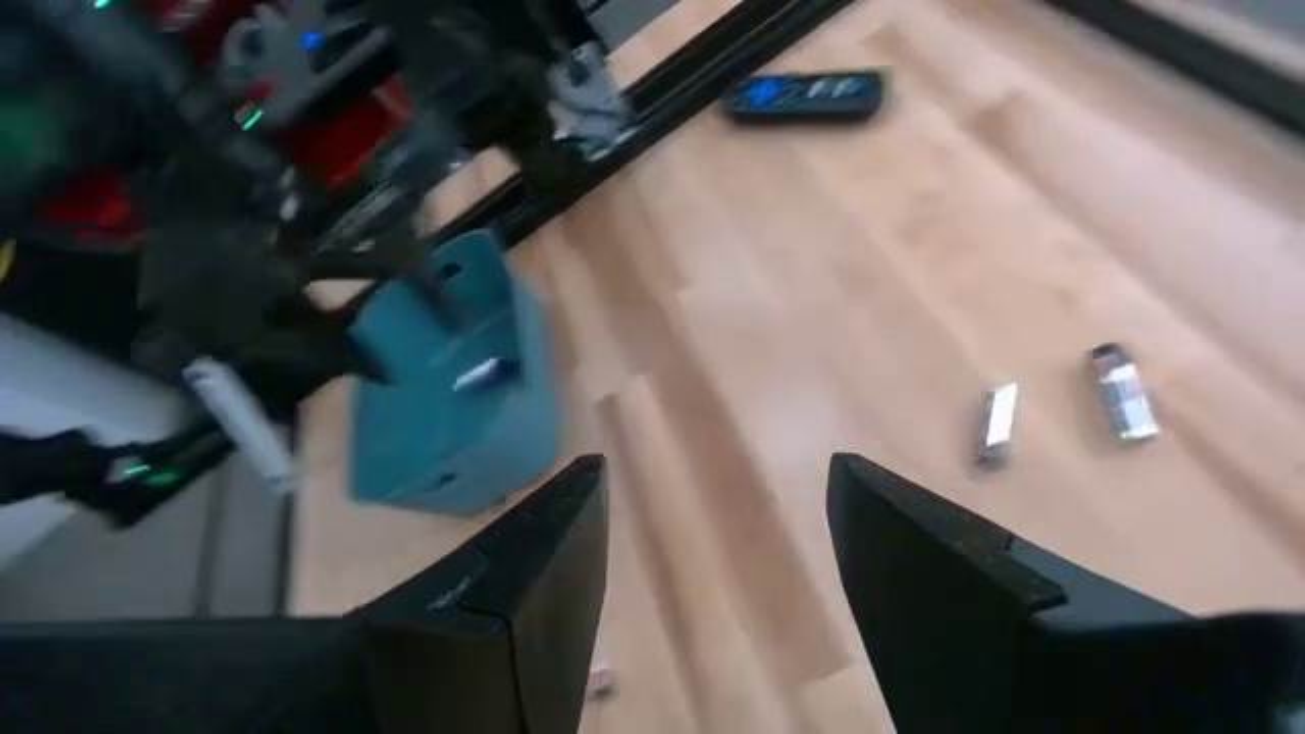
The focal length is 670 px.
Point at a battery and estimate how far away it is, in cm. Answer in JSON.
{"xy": [1134, 427], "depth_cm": 30.8}
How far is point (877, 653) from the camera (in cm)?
8.9
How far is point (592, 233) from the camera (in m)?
0.585
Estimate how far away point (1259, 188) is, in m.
0.332
